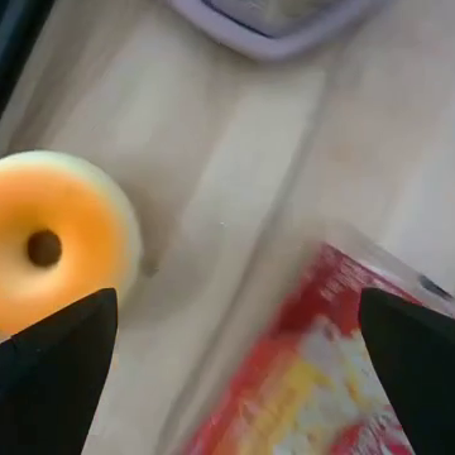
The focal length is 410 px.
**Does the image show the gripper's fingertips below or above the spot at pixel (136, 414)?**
above

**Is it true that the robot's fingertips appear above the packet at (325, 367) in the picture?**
yes

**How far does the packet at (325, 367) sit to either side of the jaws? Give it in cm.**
right 4.3 cm

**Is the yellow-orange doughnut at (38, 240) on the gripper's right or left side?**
left

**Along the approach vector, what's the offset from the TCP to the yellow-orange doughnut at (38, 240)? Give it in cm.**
7.1 cm

